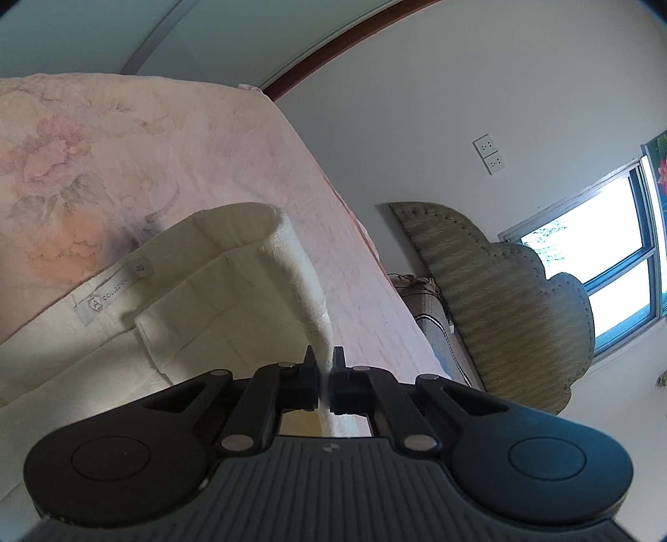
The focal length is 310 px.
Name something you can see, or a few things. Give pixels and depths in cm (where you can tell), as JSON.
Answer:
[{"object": "cream pants", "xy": [234, 267]}, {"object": "pink bedsheet", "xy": [200, 138], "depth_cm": 30.9}]

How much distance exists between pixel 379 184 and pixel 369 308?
1.052m

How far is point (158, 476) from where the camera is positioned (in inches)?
1.79

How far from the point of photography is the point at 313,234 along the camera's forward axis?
1.513 ft

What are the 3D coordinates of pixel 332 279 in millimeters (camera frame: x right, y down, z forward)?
(8, 1, 455)

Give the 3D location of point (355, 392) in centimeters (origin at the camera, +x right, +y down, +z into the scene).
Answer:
(0.9, 3.8, 9.8)

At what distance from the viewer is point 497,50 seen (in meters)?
1.049

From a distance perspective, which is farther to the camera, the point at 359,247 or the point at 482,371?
the point at 482,371

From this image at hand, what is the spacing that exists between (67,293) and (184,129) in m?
0.229

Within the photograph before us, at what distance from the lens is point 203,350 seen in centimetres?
17.4

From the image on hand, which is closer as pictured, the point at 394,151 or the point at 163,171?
the point at 163,171

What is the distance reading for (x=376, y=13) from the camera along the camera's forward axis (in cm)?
110.5

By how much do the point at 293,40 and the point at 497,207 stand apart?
1216 mm

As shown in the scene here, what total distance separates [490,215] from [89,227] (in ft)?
5.054

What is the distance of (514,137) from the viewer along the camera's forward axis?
1.186 metres

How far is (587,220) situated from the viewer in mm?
1236

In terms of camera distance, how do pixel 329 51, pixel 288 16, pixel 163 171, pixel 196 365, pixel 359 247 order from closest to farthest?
pixel 196 365
pixel 163 171
pixel 359 247
pixel 288 16
pixel 329 51

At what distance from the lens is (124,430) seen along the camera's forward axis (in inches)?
2.17
